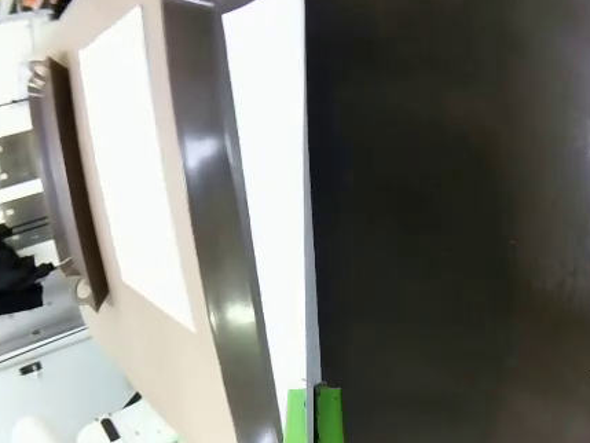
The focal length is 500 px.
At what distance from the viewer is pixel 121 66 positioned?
440 millimetres

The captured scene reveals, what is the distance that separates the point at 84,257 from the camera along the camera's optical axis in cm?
66.8

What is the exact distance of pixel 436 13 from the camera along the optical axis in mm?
160

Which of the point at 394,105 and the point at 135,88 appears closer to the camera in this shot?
the point at 394,105

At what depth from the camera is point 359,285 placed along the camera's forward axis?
0.751ft

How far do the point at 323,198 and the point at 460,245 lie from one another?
7.8 centimetres

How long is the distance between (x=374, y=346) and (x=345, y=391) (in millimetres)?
46

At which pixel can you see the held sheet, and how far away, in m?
(270, 175), 0.269 m

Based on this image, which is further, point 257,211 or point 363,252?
point 257,211

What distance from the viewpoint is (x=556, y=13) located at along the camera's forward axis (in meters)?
0.125

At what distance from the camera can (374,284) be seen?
8.67 inches

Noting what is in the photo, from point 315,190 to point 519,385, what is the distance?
129 millimetres

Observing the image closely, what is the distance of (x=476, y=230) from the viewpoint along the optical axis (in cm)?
16.9

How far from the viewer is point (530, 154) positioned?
0.476ft

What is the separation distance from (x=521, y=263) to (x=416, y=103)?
2.74 inches

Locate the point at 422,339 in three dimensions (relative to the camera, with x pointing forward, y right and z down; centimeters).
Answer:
(20.2, 5.5, 5.0)

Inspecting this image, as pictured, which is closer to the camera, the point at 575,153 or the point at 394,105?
the point at 575,153

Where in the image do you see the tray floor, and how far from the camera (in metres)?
[516,202], 0.153 metres

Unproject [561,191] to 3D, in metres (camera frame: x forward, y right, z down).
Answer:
(0.138, 0.082, -0.011)
